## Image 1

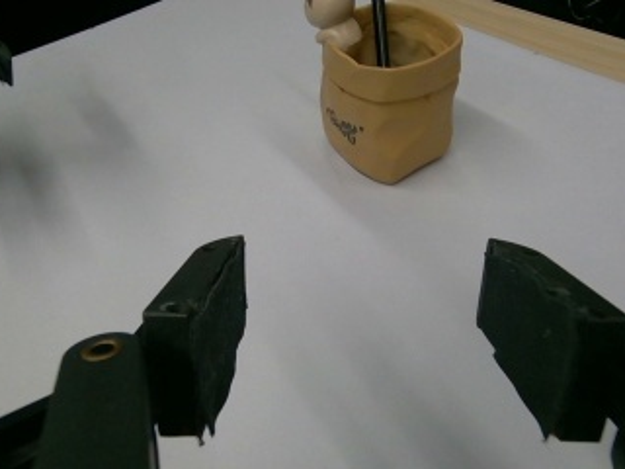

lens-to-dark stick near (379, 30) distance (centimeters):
24.1
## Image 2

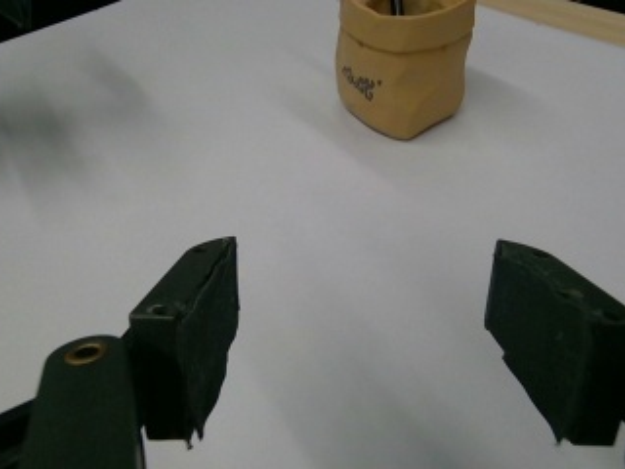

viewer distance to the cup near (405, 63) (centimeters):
22.8
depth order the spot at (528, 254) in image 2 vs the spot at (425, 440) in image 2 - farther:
spot at (425, 440) in image 2
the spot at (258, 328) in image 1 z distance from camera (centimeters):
21.0
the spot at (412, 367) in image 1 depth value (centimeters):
18.5
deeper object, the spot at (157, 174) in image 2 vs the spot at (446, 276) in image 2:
spot at (157, 174) in image 2
